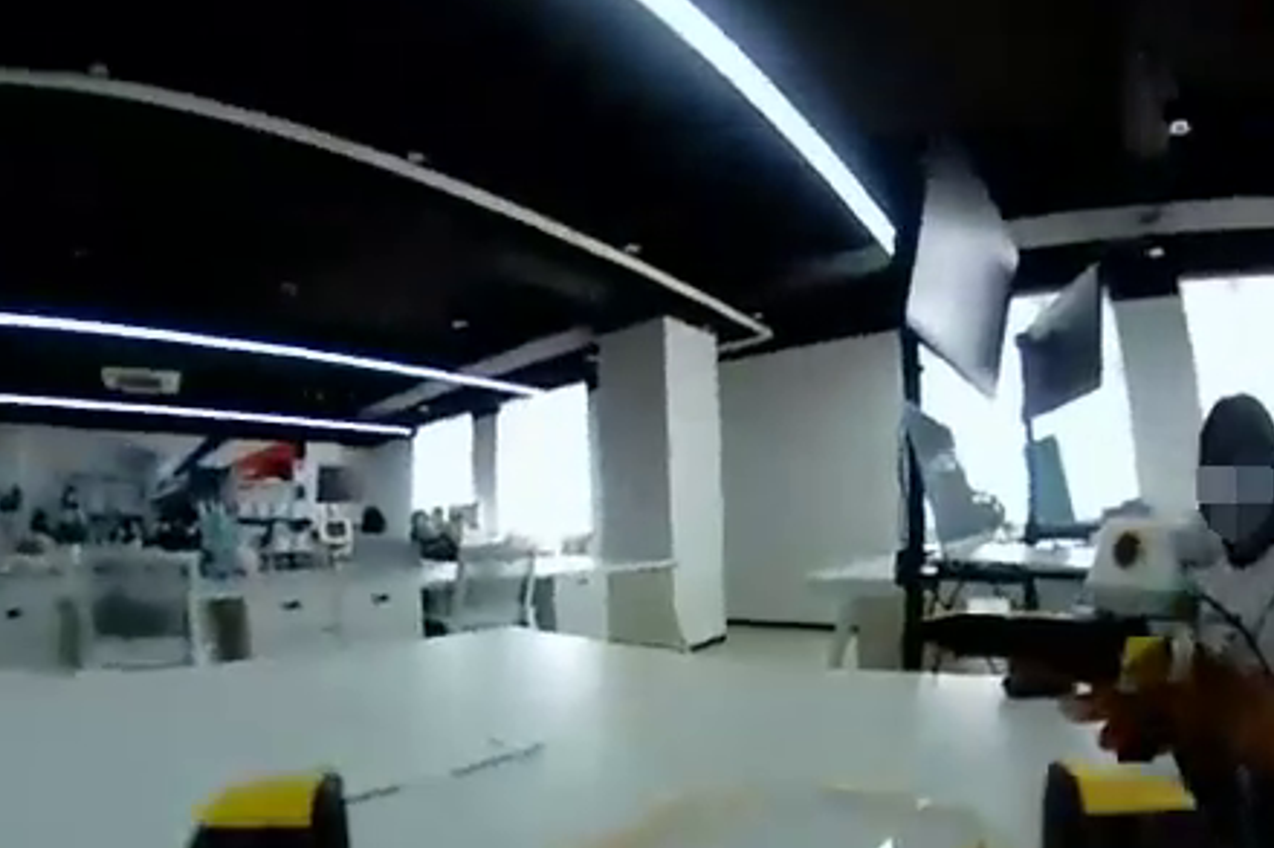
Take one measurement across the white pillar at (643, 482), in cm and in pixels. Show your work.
Physical size ≈ 95.7 cm
Edges: (601, 484), (720, 480)
Size in pixels = √((720 - 601)² + (484 - 480)²) = 119 px
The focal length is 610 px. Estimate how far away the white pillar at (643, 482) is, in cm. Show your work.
Depth = focal length · physical size / size in pixels = 610 · 95.7 / 119 = 490.6 cm
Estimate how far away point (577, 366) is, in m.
5.830
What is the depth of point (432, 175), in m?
2.453
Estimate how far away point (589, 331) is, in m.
5.130
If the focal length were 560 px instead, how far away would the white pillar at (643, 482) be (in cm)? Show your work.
Depth = focal length · physical size / size in pixels = 560 · 95.7 / 119 = 450.4 cm
